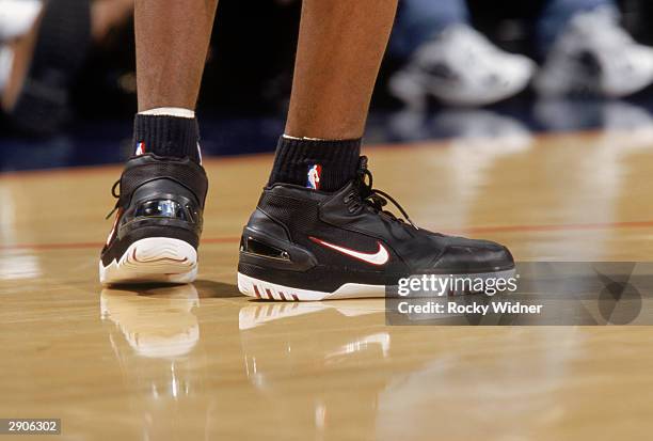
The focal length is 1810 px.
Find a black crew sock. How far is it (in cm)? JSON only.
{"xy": [315, 162], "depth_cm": 213.8}
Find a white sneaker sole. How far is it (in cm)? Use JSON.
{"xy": [338, 294], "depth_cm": 214.8}
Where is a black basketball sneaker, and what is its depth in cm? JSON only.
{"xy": [349, 246], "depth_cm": 215.5}
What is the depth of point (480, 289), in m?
2.140
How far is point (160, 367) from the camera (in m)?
1.823
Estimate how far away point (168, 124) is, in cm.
226.6
